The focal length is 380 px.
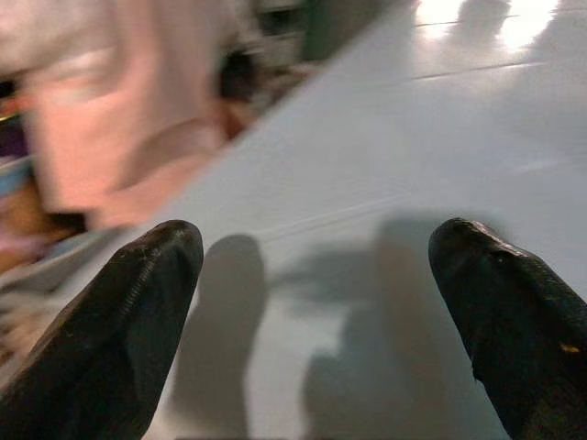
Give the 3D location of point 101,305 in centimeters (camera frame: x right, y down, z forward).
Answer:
(-3.3, 1.5, 6.2)

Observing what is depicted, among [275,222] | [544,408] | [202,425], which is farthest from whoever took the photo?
[275,222]

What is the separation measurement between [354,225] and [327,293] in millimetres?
37

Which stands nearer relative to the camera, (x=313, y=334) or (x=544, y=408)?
(x=544, y=408)

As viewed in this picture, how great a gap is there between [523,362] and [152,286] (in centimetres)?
6.8

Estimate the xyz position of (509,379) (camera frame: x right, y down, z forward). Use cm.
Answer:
(3.9, 3.0, 6.9)

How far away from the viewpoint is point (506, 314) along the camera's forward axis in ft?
0.229

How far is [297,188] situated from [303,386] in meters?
0.092

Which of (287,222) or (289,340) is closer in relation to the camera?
(289,340)

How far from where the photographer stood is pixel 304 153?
7.67 inches

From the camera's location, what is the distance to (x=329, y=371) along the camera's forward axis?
0.334 feet

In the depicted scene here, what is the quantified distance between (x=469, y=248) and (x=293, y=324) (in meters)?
0.056

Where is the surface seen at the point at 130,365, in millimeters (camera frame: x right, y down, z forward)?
(-28, 25, 63)

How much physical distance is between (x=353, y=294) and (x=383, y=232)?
3.6cm

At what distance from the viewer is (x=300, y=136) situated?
0.688ft

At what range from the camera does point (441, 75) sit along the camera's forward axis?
11.27 inches

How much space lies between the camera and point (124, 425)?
2.49 inches

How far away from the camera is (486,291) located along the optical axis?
76 mm

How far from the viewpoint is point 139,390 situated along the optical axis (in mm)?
66

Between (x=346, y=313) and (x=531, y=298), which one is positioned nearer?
(x=531, y=298)

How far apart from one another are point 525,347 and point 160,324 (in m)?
0.068

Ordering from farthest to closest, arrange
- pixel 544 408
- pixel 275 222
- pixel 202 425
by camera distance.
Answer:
pixel 275 222, pixel 202 425, pixel 544 408

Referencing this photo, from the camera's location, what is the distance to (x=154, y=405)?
73 mm
